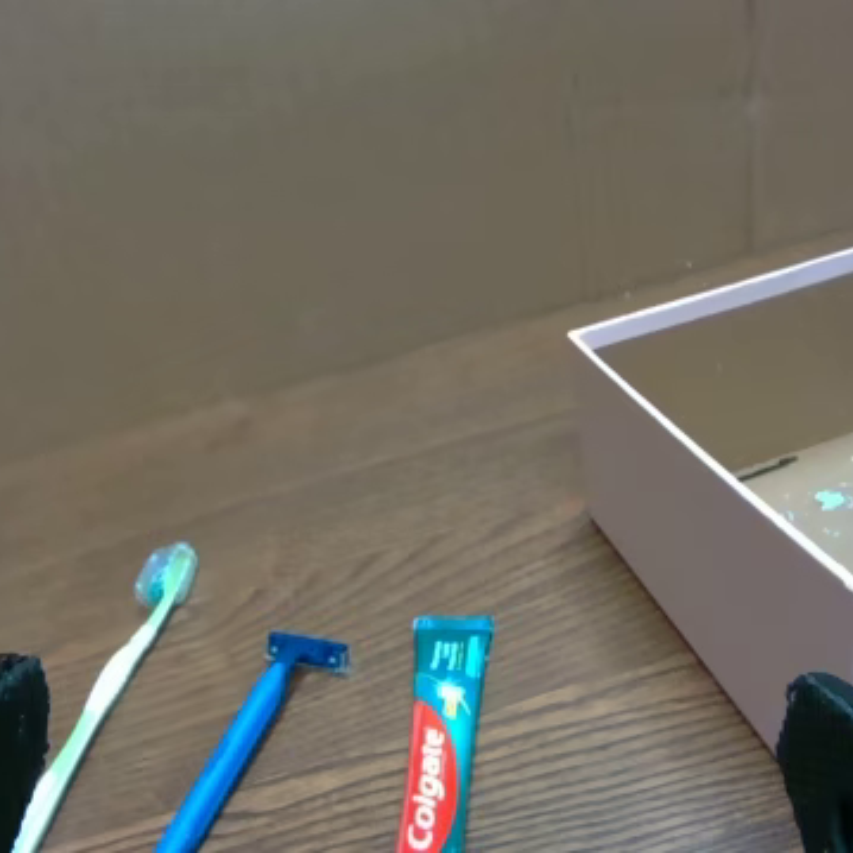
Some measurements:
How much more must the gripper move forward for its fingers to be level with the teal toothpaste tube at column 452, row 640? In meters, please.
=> about 0.187 meters
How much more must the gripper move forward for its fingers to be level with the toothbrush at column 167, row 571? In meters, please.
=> about 0.268 meters
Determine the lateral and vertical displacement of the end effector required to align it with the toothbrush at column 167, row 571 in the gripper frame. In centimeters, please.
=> left: 13.2 centimeters; down: 18.0 centimeters
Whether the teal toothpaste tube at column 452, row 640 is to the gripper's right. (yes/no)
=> yes
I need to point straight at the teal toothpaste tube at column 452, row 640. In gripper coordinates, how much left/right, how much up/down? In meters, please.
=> right: 0.018 meters; down: 0.155 meters
